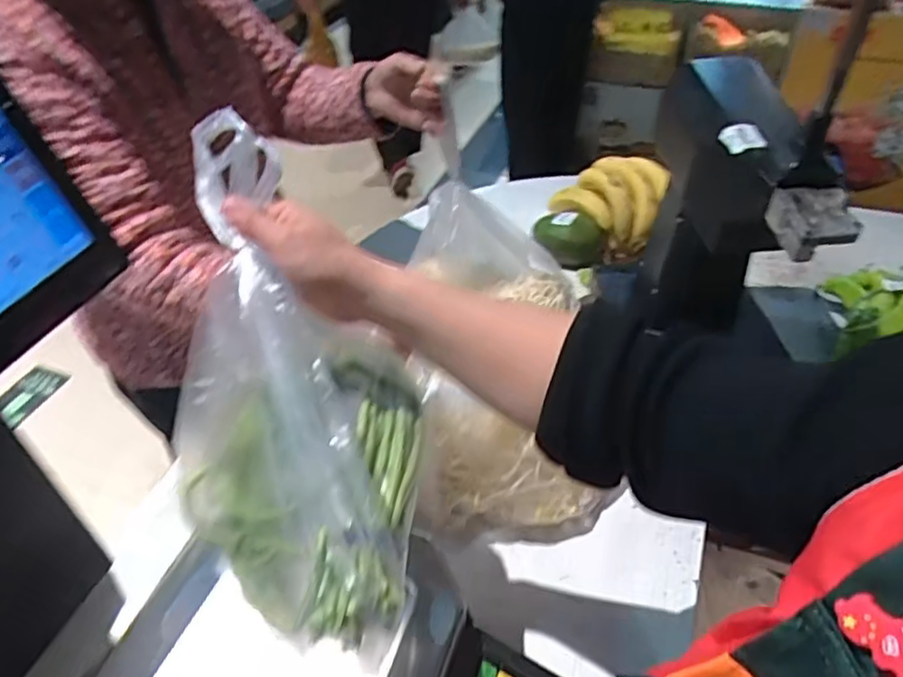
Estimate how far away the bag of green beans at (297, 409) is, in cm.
46.4
